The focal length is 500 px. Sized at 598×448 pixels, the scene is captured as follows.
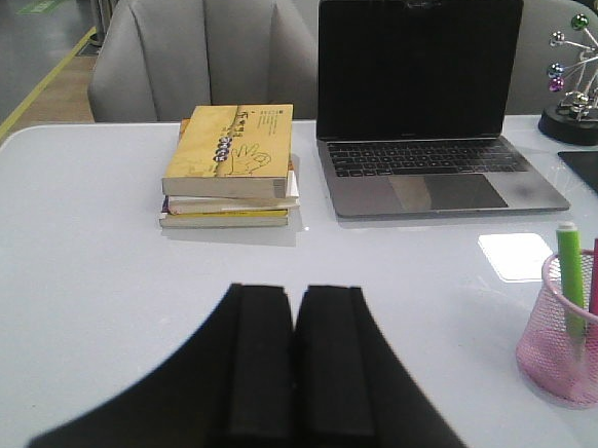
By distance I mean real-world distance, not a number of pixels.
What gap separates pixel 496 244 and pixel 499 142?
0.858 ft

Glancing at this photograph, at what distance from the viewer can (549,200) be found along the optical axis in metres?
0.66

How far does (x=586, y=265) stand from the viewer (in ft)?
1.41

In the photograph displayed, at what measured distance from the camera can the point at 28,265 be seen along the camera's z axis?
0.55 m

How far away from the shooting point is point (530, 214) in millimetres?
648

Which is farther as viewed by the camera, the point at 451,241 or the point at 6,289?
the point at 451,241

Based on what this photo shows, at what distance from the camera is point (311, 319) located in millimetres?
100

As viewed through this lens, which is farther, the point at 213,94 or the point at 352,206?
the point at 213,94

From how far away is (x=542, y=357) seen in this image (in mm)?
422

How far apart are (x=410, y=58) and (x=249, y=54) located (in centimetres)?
44.0

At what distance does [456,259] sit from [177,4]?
78.6cm

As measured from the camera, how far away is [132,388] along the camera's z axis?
0.243 feet

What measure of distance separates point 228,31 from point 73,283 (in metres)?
0.71

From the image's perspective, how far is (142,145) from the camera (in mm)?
773

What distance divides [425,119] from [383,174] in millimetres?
152

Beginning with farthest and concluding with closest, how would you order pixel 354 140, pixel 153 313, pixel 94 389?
pixel 354 140 → pixel 153 313 → pixel 94 389

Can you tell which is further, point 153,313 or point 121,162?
point 121,162

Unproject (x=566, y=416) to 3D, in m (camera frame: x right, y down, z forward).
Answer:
(0.214, 0.154, 0.413)

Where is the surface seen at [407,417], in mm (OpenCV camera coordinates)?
(16, 28, 74)

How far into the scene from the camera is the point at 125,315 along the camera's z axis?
19.26 inches

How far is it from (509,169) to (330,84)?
0.936ft

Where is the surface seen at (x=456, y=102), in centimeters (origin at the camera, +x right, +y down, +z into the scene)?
(24.5, -18.9, 78.2)

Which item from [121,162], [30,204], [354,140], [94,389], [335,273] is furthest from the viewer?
[354,140]
